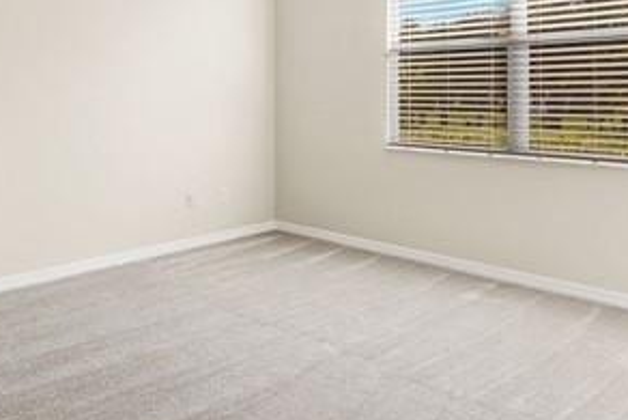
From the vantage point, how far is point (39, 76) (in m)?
3.63

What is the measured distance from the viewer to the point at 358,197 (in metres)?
5.09

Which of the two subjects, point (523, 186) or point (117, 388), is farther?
point (523, 186)

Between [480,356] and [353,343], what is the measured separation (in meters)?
0.56

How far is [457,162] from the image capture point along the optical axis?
15.1ft

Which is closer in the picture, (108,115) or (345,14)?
(108,115)

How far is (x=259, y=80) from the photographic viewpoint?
17.4 ft

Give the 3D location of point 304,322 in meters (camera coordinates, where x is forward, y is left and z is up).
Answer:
(3.51, 0.08, -0.58)

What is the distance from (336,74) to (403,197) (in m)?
1.09

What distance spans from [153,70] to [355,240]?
2069 millimetres

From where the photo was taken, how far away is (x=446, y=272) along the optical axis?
15.1 feet

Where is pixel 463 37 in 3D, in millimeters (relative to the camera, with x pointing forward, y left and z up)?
(4480, -994, 1208)

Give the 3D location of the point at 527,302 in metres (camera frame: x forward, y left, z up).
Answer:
(4.08, -1.17, -0.49)

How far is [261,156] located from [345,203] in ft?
2.75

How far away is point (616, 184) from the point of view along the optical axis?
13.2ft

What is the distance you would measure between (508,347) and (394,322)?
54 cm

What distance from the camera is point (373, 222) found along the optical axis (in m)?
5.04

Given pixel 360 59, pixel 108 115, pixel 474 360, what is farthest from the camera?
pixel 360 59

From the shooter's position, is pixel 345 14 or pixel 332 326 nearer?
pixel 332 326

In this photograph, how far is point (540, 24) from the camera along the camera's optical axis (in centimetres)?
414

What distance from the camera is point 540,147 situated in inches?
168

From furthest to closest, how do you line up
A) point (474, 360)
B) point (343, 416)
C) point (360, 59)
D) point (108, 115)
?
point (360, 59)
point (108, 115)
point (474, 360)
point (343, 416)

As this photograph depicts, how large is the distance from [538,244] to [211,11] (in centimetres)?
280
